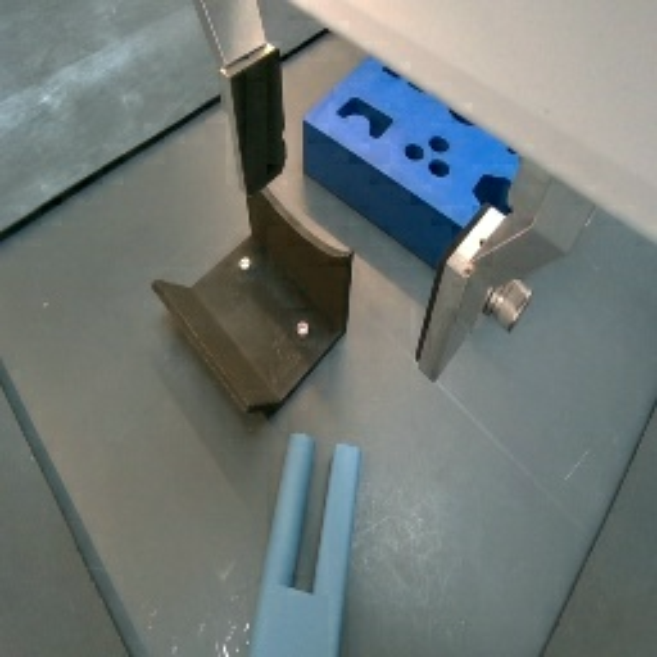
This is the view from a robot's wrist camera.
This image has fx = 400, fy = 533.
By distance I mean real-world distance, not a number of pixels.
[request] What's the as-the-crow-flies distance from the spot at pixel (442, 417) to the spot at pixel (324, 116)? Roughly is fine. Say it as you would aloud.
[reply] two hundred forty-two millimetres
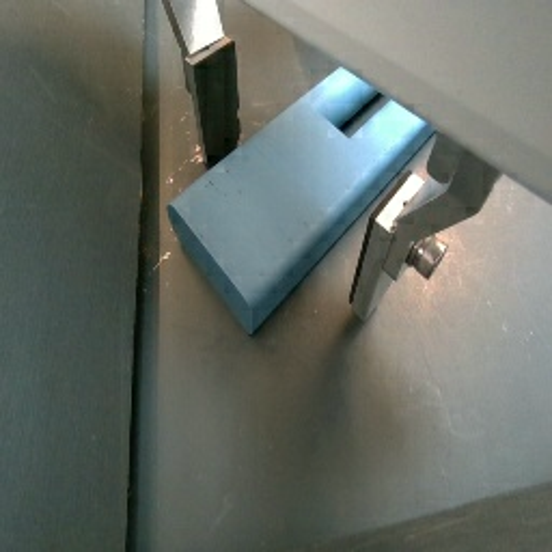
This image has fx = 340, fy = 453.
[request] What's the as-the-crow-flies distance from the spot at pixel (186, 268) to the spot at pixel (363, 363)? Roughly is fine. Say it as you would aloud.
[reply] seventy-seven millimetres
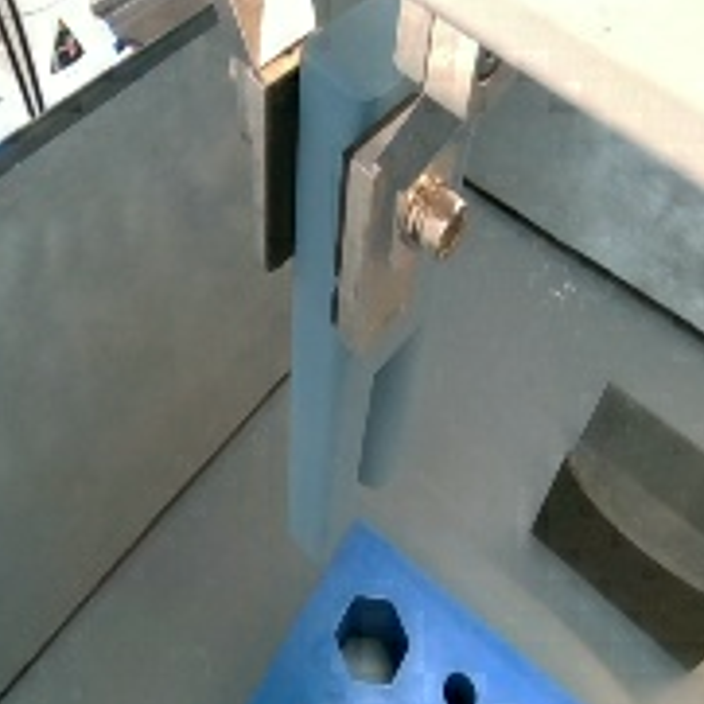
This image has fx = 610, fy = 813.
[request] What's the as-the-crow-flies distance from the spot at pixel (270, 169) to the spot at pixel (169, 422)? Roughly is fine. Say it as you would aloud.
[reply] three hundred thirty-eight millimetres
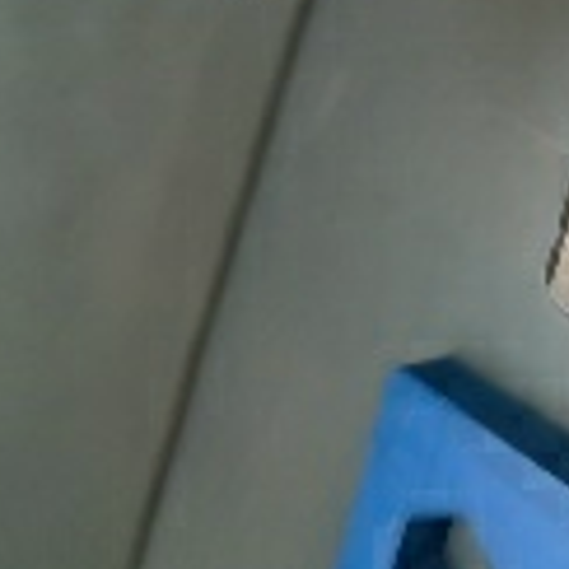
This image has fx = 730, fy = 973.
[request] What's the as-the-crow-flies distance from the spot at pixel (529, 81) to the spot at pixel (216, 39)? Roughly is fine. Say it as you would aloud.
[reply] one hundred forty-six millimetres
